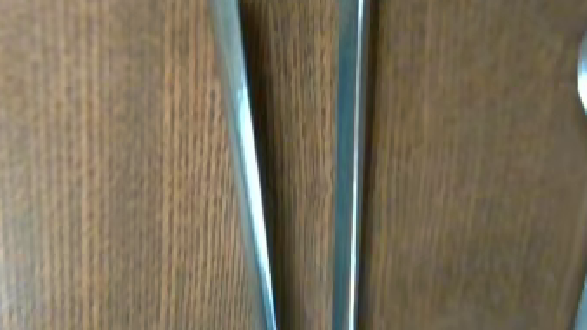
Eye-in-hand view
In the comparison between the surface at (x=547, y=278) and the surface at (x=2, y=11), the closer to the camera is the surface at (x=2, y=11).
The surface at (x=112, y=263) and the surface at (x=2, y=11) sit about 7.3 centimeters from each other.
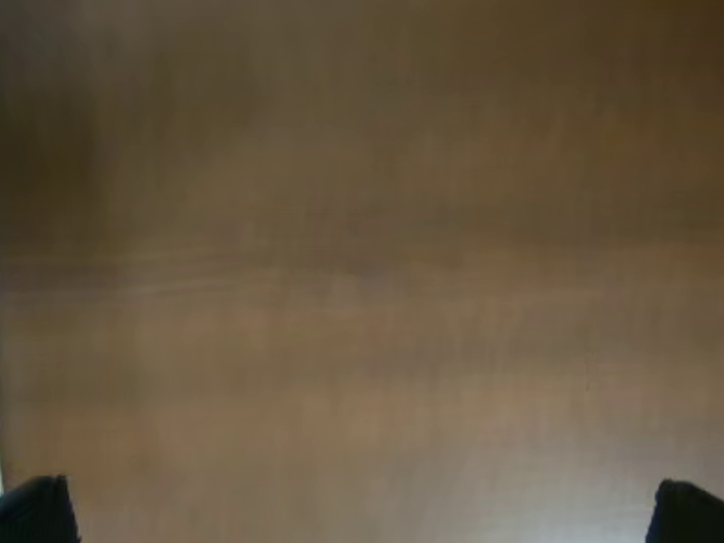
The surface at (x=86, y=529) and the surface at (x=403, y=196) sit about 25.2 centimeters from each other.
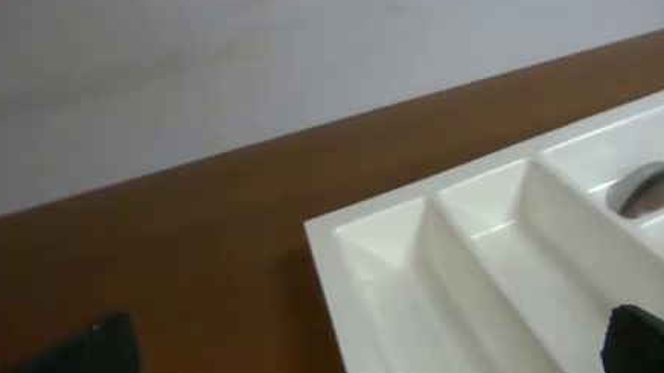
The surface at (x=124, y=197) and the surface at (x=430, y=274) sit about 40.5 centimeters from each other.
